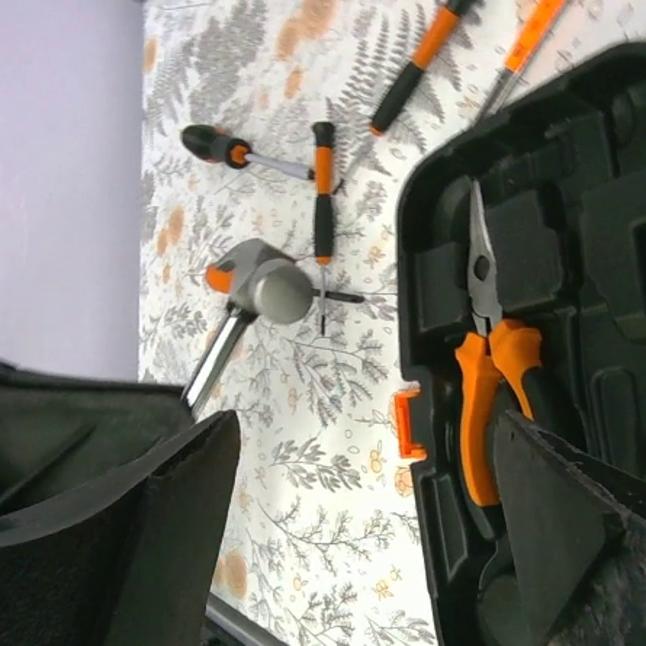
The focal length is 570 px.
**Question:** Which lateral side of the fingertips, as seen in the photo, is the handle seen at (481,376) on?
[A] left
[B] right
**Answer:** [B] right

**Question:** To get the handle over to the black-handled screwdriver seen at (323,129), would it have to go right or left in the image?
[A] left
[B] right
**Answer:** [A] left

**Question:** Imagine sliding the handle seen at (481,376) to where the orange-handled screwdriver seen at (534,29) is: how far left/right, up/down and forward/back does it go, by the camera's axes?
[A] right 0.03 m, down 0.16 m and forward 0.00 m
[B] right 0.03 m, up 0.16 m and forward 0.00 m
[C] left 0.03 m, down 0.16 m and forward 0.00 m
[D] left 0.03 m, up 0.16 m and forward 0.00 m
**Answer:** [B] right 0.03 m, up 0.16 m and forward 0.00 m

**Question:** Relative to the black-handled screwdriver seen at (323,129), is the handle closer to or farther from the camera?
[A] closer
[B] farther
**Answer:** [A] closer

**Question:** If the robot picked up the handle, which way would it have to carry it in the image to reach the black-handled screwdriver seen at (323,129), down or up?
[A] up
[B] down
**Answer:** [A] up

